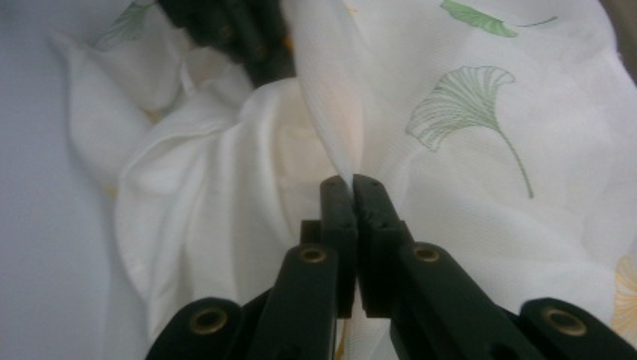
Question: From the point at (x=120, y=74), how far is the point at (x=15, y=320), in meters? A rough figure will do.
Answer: Just about 0.15 meters.

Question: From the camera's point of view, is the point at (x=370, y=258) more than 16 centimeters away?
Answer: No

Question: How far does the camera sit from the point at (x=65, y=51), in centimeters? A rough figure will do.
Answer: It's about 20 centimeters away.

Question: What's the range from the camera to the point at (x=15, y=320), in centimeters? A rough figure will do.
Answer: Approximately 16 centimeters.

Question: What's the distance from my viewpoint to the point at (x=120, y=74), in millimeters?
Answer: That's 207 millimeters.

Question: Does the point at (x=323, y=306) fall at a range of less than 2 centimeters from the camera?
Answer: No

